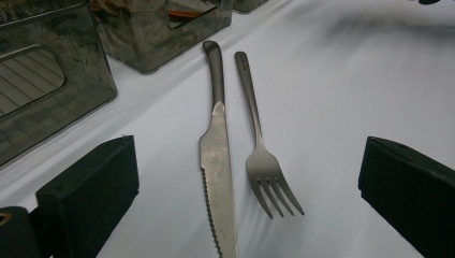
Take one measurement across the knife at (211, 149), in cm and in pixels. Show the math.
True span ≈ 1.9 cm
Endpoints: (201, 151), (227, 148)
Span in pixels = √((227 - 201)² + (151 - 148)²) = 26 px
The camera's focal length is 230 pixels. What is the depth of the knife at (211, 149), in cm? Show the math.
Depth = focal length × true span / span in pixels = 230 × 1.9 / 26 = 16.8 cm
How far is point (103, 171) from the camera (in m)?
0.068
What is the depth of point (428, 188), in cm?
6.2
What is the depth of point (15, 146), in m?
0.149
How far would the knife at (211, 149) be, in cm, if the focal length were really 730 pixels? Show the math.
Depth = focal length × true span / span in pixels = 730 × 1.9 / 26 = 53.3 cm
